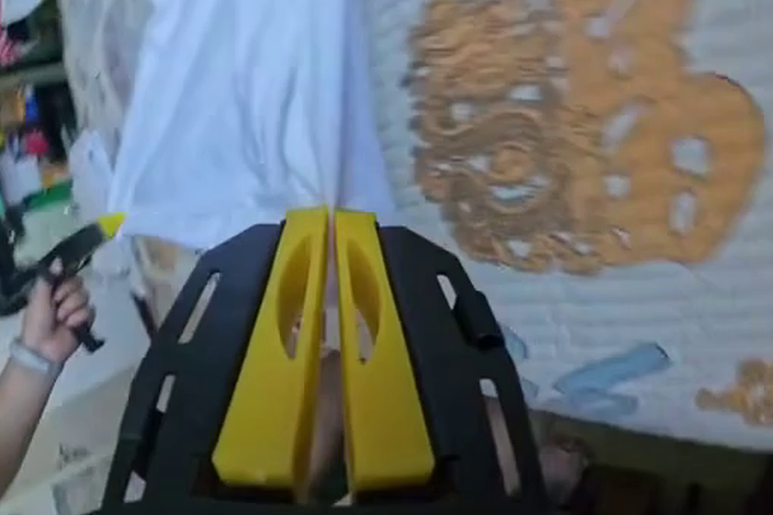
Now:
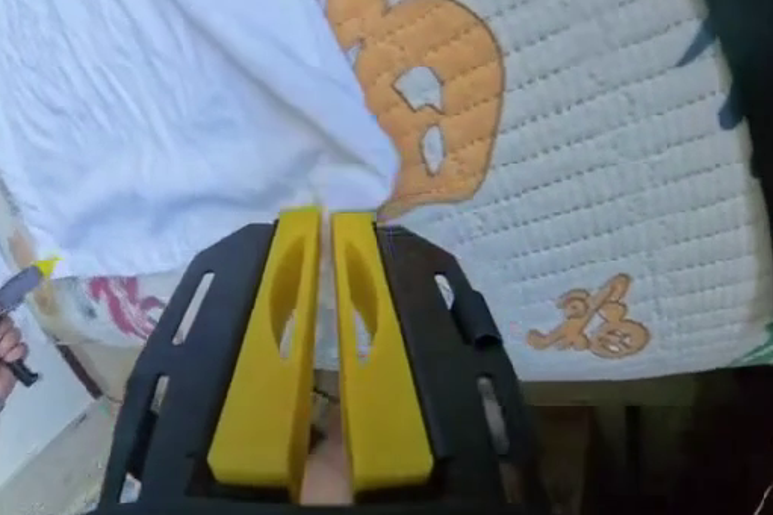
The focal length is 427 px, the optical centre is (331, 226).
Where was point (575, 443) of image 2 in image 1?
[633, 510]
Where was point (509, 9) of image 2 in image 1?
out of view
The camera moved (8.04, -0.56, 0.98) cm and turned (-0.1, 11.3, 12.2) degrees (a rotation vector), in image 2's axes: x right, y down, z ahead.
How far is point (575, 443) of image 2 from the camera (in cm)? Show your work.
In image 1: (633, 510)
Lens distortion: too large to triangulate
Estimated depth ~ 70.1 cm
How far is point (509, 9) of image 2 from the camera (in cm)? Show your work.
In image 1: out of view, so can't triangulate
Estimated depth ~ 13.3 cm
